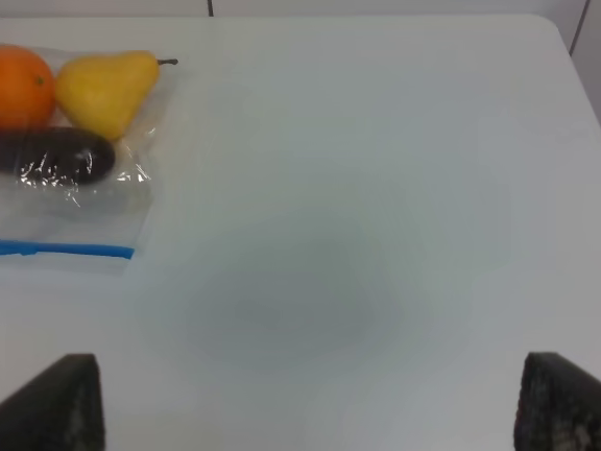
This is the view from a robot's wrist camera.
- camera range to pixel 592,88: 73.1 centimetres
- true distance pixel 51,81 to pixel 313,87: 23.0 centimetres
- lens-to-pixel 304,183 distance: 51.9 centimetres
- real distance pixel 572,392 to pixel 304,183: 42.5 centimetres
- lens-to-pixel 313,87 distance: 59.9 centimetres
- direct distance pixel 556,448–pixel 187,277: 37.9 centimetres
